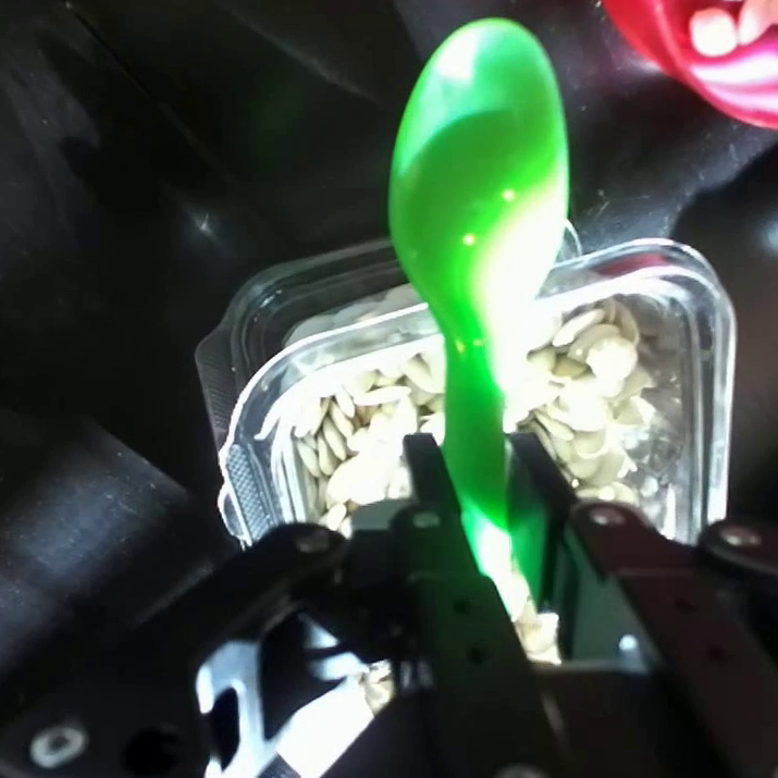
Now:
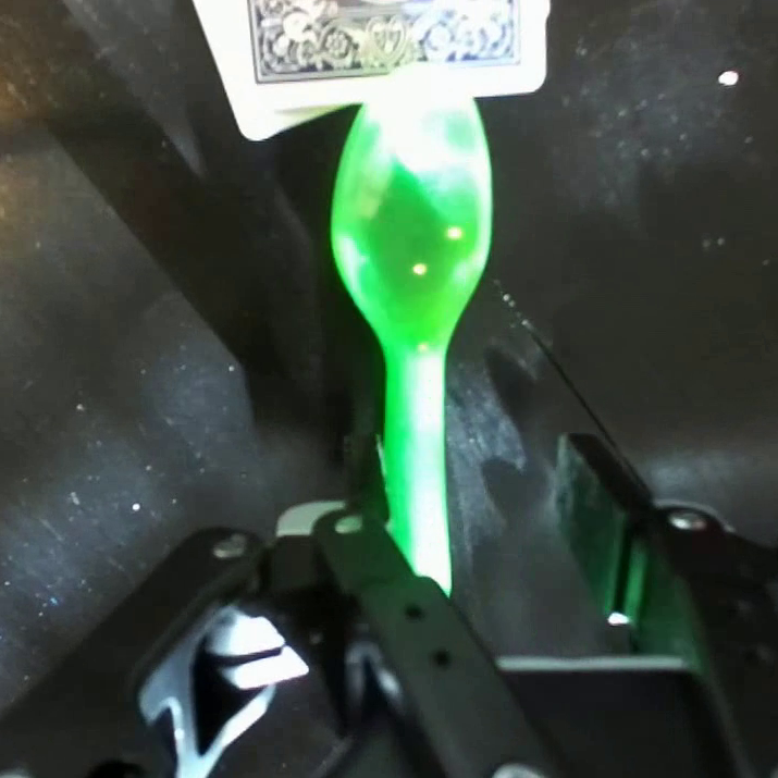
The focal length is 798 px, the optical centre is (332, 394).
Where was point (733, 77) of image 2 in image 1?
out of view
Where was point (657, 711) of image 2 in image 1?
on the gripper
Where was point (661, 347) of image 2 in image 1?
[195, 26]
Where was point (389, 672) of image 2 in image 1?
on the gripper
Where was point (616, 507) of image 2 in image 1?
on the gripper
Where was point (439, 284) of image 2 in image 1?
moved
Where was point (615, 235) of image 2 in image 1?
out of view
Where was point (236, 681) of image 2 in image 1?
moved
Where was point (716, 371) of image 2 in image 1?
[248, 47]
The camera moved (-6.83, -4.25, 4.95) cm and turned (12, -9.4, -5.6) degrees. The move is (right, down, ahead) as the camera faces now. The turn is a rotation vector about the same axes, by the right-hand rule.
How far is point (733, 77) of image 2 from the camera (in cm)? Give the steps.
Same point in image 1: out of view, so can't triangulate
Depth: about 16.8 cm
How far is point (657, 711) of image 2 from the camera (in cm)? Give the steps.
Same point in image 1: it moves with the camera, so can't triangulate
Depth: about 8.9 cm
